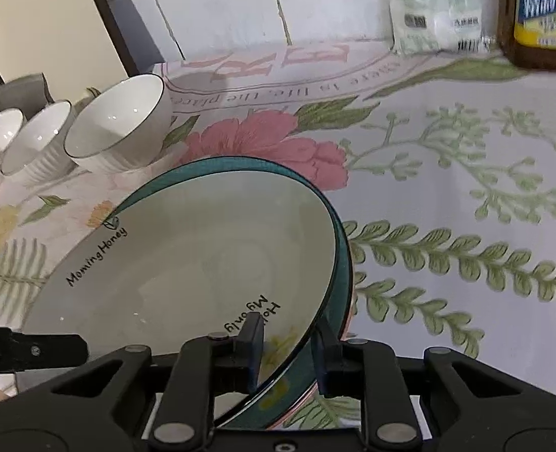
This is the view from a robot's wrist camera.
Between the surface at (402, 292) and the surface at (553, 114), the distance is 0.229 m.
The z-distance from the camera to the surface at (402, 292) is 0.216 m.
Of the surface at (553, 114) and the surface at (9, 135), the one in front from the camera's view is the surface at (553, 114).
